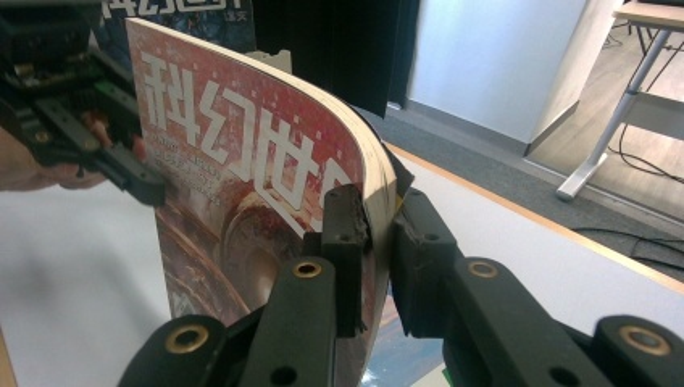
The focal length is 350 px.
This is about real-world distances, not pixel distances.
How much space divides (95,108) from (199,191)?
118 millimetres

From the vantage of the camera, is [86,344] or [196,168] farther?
[86,344]

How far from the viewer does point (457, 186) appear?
506 mm

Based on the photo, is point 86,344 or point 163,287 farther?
point 163,287

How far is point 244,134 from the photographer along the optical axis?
145mm

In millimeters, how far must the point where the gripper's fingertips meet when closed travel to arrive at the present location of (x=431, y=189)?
403

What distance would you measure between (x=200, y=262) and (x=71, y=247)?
299 mm

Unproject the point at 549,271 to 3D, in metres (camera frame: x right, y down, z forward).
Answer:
(0.230, 0.087, 0.385)

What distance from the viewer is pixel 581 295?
1.184 ft

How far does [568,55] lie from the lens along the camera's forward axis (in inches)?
60.36

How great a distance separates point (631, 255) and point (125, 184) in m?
1.653

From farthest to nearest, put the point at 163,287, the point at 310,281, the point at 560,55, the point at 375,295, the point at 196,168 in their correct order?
the point at 560,55, the point at 163,287, the point at 196,168, the point at 375,295, the point at 310,281

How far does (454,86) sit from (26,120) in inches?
77.06

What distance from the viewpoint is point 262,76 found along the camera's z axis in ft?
0.390

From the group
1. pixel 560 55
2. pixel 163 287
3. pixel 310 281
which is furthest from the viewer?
pixel 560 55

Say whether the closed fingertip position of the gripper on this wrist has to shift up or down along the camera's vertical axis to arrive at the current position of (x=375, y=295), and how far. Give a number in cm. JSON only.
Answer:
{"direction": "down", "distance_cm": 2.0}

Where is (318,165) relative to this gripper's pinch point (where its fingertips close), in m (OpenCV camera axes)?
(-0.016, -0.016, 0.003)

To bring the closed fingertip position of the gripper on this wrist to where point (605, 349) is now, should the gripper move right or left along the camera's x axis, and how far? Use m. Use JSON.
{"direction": "right", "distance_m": 0.032}

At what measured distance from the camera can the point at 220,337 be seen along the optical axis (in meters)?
0.056

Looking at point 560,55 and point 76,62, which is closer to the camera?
point 76,62

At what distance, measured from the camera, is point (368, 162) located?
0.090 metres

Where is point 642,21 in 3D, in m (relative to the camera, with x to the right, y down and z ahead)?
(0.978, -0.556, 1.133)

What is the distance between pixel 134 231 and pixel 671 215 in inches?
77.33

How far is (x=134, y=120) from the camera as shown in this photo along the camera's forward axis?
0.752ft

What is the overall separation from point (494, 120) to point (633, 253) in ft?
2.825

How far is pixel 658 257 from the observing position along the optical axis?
1298 millimetres

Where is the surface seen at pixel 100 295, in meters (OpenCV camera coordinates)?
(-0.240, 0.103, 0.348)
